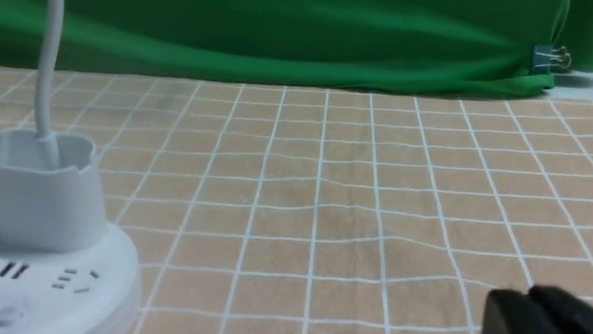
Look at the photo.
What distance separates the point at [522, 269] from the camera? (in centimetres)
About 36.9 cm from the camera.
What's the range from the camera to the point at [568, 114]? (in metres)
The camera is 0.561 m from the point at [568, 114].
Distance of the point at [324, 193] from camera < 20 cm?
no
